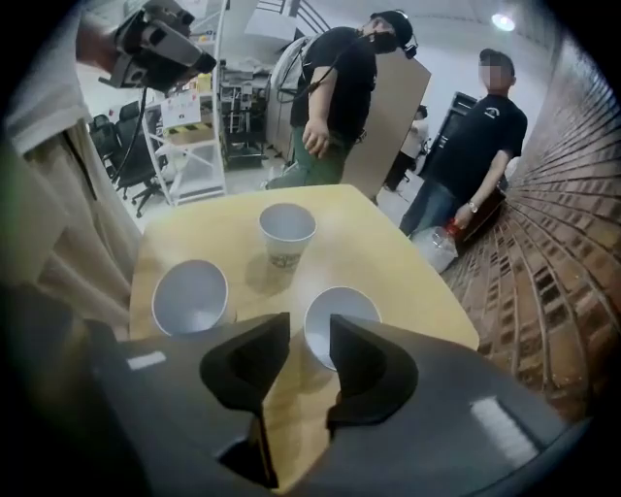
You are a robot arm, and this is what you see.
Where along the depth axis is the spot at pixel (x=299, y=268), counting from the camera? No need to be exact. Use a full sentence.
The camera sees the spot at pixel (x=299, y=268) at a depth of 24 centimetres.

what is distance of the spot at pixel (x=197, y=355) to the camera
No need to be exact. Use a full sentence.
Measured from the camera, the spot at pixel (x=197, y=355) is 4 centimetres away.

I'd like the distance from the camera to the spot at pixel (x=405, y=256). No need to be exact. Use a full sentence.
The camera is separated from the spot at pixel (x=405, y=256) by 31 centimetres.

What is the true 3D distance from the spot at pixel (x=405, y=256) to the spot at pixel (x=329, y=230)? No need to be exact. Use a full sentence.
The spot at pixel (x=405, y=256) and the spot at pixel (x=329, y=230) sit about 19 centimetres from each other.

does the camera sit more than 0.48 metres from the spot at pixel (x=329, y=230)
no

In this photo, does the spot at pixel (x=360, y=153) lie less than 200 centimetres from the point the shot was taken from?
yes

